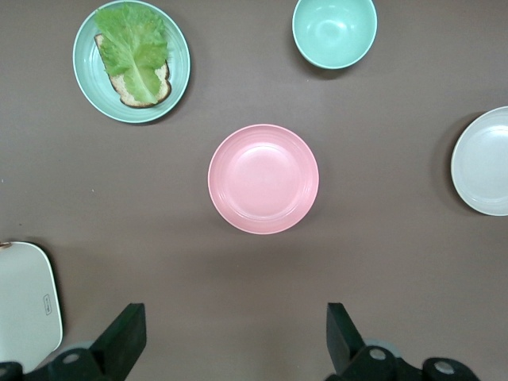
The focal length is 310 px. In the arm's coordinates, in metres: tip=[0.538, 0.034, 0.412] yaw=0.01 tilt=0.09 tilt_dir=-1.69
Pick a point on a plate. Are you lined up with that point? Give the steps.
Plate: pixel (263, 175)
Where the gripper would land: (253, 188)
Error right in the picture ≈ 0.019 m
Error up in the picture ≈ 0.024 m
Picture right, in the arm's axes = (cos(yaw), sin(yaw)) = (cos(0.01), sin(0.01)) = (1.000, 0.010)
Picture up, in the arm's axes = (-sin(yaw), cos(yaw)) = (-0.010, 1.000)
Move = error right × picture right + error up × picture up = 0.019 × (1.000, 0.010) + 0.024 × (-0.010, 1.000) = (0.019, 0.024) m
Target = tip + move = (0.538, 0.034) + (0.019, 0.024) = (0.557, 0.058) m
Distance to move = √(0.019² + 0.024²) = 0.031 m
Lined up (within 0.02 m)? 0.031 ≥ 0.02, so no
